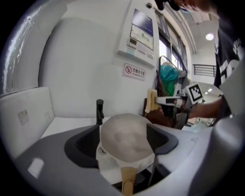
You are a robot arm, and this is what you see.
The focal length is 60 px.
What is the depth value of point (129, 90)?
1) 18 cm
2) 36 cm
3) 52 cm
4) 26 cm
3)
Next, the distance between point (92, 60) and point (122, 125).
1) 51 cm
2) 245 cm
3) 112 cm
1)
Who's closer to the camera, the pan at pixel (124, 140) or point (122, 125)?
1) the pan at pixel (124, 140)
2) point (122, 125)
1)
How long would a straight line from the pan at pixel (124, 140) to point (88, 98) be?
1) 38 cm
2) 111 cm
3) 65 cm
4) 191 cm
1)
